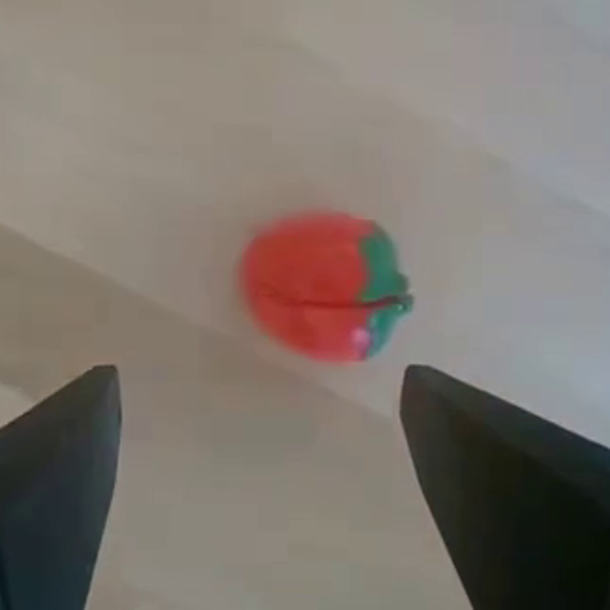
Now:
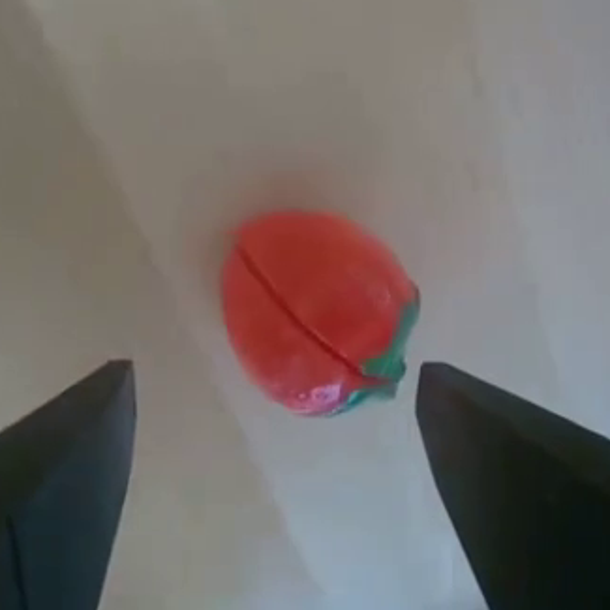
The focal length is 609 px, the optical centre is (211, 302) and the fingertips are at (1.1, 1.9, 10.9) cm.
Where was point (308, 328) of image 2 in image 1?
[313, 301]
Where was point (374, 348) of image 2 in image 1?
[364, 281]
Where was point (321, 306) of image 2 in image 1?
[313, 280]
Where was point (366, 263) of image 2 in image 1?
[326, 232]
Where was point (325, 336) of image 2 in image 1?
[327, 298]
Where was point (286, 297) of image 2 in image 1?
[291, 293]
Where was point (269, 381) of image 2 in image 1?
[319, 353]
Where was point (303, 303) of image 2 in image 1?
[300, 286]
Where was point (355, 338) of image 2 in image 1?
[347, 285]
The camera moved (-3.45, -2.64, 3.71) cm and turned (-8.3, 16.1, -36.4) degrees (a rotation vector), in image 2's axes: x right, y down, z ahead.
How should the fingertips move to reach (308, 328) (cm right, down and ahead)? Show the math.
Same point in image 1: (313, 301)
Lens distortion: small
Without the rotation = (313, 301) rotated by (8.3, -16.1, 36.4) degrees = (160, 226)
Disparity in x = 160 − 308 = -148 px
Pixels from centre = 160 − 211 = -51 px
Depth = (focal length × move right − pixels from centre × move ahead) ÷ disparity = (609 × (-3.45) − (-51) × 3.71) ÷ (-148) = (-2101.05 − (-189.21)) ÷ (-148) = -1911.84 ÷ (-148) = 12.9 cm
Right of the camera = (x − centre x) × depth ÷ focal length = (308 − 211) × 12.9 ÷ 609 = 2.1 cm
Down from the camera = (y − centre y) × depth ÷ focal length = (328 − 302) × 12.9 ÷ 609 = 0.6 cm
From the fingertips = (right, down, depth) − fingertips = (2.1, 0.6, 12.9) − (1.1, 1.9, 10.9) = (1.0, -1.3, 2.0) cm
Between the fingers? no
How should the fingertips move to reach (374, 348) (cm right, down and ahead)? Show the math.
Same point in image 1: (364, 281)
Lens distortion: small
Without the rotation = (364, 281) rotated by (8.3, -16.1, 36.4) degrees = (211, 240)
Disparity in x = 211 − 374 = -163 px
Pixels from centre = 211 − 211 = 0 px
Depth = (focal length × move right − pixels from centre × move ahead) ÷ disparity = (609 × (-3.45) − 0 × 3.71) ÷ (-163) = (-2101.05 − 0) ÷ (-163) = -2101.05 ÷ (-163) = 12.9 cm
Right of the camera = (x − centre x) × depth ÷ focal length = (374 − 211) × 12.9 ÷ 609 = 3.5 cm
Down from the camera = (y − centre y) × depth ÷ focal length = (348 − 302) × 12.9 ÷ 609 = 1.0 cm
From the fingertips = (right, down, depth) − fingertips = (3.5, 1.0, 12.9) − (1.1, 1.9, 10.9) = (2.4, -0.9, 2.0) cm
Between the fingers? no
